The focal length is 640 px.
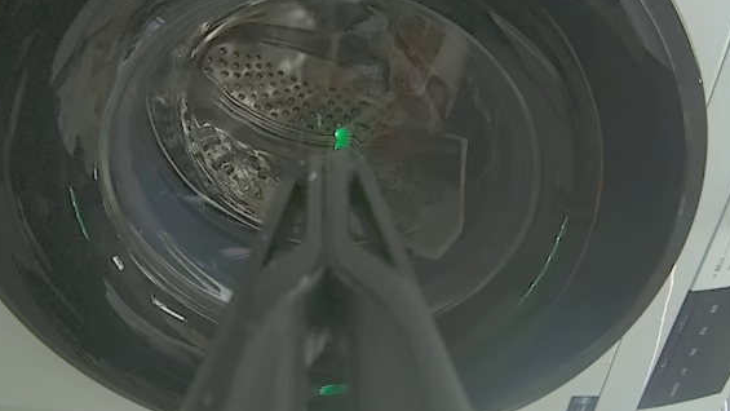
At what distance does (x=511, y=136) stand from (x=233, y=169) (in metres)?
0.224

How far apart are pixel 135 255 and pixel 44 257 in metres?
0.065

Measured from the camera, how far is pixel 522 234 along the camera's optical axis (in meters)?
0.467

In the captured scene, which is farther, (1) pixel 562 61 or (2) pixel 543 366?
(2) pixel 543 366

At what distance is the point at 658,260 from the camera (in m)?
0.452

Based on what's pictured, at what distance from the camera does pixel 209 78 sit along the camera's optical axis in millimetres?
458

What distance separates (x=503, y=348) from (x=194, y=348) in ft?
0.814

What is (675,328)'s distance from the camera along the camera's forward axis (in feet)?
1.904

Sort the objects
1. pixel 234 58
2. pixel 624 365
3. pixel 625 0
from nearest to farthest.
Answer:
pixel 625 0 < pixel 234 58 < pixel 624 365

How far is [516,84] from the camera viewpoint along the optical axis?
39.6 cm

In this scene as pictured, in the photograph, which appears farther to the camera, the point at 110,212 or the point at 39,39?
the point at 110,212

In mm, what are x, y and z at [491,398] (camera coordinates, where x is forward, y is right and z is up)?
(534, 102, -154)

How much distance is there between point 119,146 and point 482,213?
0.273 meters

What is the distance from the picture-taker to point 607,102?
38.5 cm

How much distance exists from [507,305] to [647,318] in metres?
0.153

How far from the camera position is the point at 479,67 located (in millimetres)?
400

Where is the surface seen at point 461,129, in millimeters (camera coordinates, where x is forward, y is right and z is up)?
(452, 70, 54)

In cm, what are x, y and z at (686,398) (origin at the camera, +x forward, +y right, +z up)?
(66.2, 32.0, -19.1)

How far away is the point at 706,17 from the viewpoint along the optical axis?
1.253ft

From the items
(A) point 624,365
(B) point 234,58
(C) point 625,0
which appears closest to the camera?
(C) point 625,0

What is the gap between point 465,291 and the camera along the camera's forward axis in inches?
20.18

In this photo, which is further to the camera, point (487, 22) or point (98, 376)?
point (98, 376)

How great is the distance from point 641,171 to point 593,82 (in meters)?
0.073
